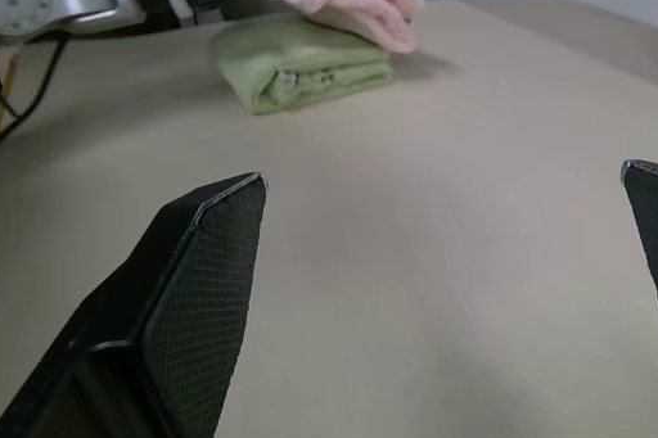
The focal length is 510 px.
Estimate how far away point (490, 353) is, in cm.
23.5
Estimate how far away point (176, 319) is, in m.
0.062
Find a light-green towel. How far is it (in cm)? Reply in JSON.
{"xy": [282, 63], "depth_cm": 45.4}
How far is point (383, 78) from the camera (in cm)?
52.7
